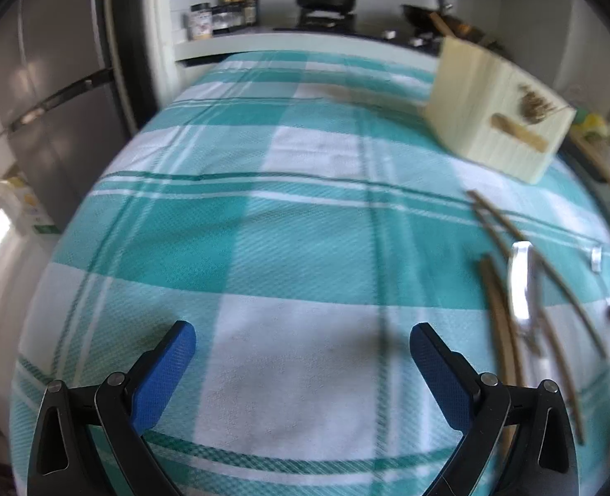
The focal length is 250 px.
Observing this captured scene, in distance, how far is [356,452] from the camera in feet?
0.260

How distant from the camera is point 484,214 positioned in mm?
173

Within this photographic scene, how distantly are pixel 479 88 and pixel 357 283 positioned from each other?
0.223m

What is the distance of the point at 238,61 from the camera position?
1.396 ft

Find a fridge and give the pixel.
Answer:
(48, 102)

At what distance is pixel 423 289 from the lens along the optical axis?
12.9 cm

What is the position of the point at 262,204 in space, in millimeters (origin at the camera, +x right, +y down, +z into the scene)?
(-27, -28, 160)

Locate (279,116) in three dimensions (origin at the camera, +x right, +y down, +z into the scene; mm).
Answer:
(-26, -138, 243)

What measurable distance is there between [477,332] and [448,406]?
0.222ft

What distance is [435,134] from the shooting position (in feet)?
0.827

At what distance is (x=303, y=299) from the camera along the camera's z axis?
12.2 centimetres

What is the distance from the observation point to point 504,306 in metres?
0.121

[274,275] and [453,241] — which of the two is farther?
[453,241]

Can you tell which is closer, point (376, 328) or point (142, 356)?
point (142, 356)

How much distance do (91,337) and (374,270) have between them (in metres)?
0.163

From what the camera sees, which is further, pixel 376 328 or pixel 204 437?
pixel 376 328

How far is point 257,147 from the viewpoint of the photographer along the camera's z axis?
20.2 cm

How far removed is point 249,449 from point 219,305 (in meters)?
0.069

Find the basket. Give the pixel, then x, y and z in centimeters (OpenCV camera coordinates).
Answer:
(499, 110), at (19.2, -13.6, 17.0)
